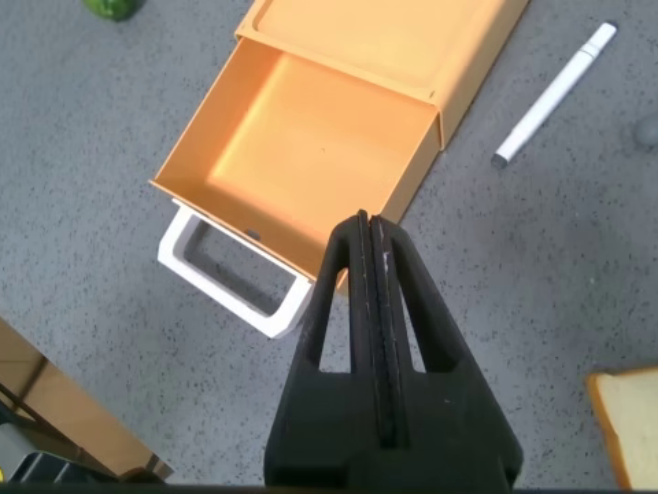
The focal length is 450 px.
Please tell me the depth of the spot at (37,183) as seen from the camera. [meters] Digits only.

0.512

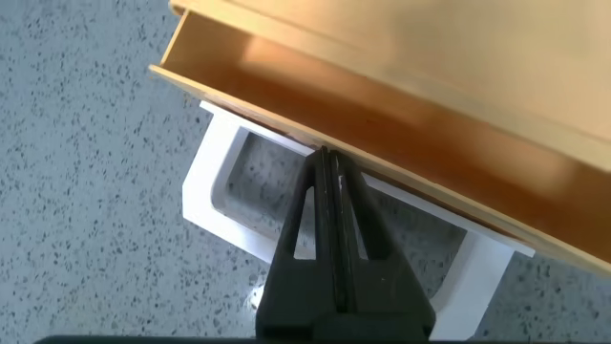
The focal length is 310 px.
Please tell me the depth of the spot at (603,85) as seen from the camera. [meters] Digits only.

0.101

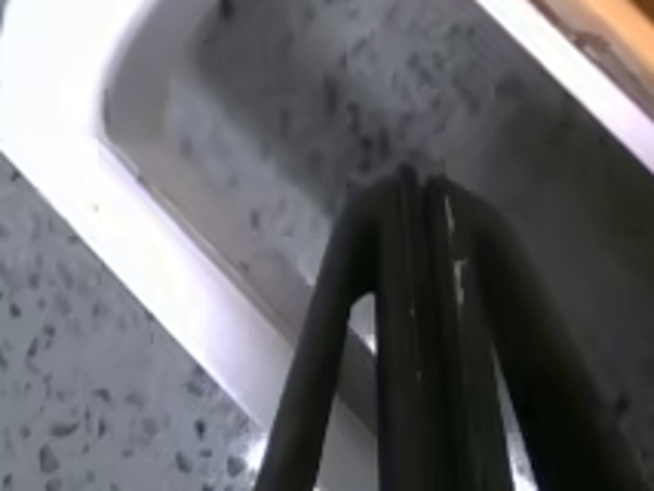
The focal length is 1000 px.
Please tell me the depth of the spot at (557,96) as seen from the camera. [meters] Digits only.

0.140

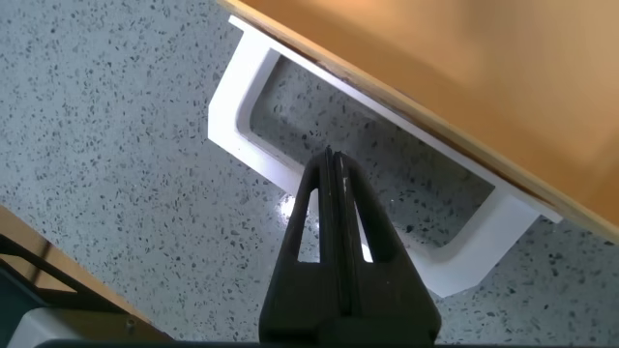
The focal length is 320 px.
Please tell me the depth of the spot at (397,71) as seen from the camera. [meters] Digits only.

0.160

